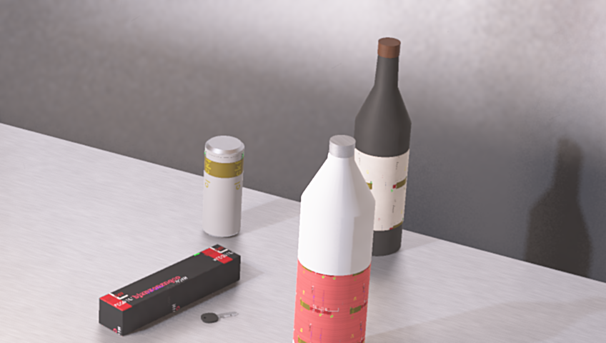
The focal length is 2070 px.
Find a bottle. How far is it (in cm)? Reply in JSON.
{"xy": [384, 148], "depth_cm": 274.2}
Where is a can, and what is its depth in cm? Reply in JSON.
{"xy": [223, 186], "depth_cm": 279.9}
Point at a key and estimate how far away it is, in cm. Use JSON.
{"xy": [214, 316], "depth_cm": 264.0}
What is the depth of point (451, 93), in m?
3.068
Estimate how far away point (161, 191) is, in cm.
295.3
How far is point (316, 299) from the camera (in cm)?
246.2
